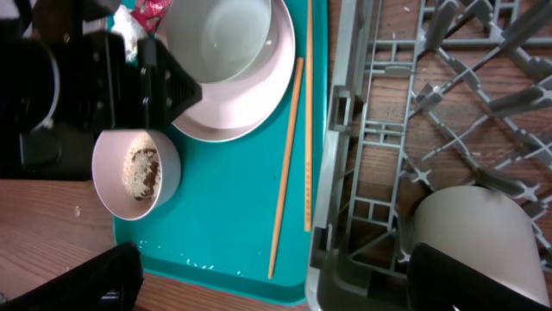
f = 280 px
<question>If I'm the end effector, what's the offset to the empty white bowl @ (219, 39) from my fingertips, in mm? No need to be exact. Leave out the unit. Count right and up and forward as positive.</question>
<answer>(-65, 58, 279)</answer>
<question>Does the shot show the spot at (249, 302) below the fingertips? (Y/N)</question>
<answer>Y</answer>
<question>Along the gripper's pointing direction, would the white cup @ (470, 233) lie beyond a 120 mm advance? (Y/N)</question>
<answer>N</answer>
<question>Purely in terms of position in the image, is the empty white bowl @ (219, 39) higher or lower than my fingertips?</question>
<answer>higher</answer>
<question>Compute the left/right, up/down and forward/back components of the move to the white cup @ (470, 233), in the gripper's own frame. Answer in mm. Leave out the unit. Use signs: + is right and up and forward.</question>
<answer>(123, -46, 66)</answer>
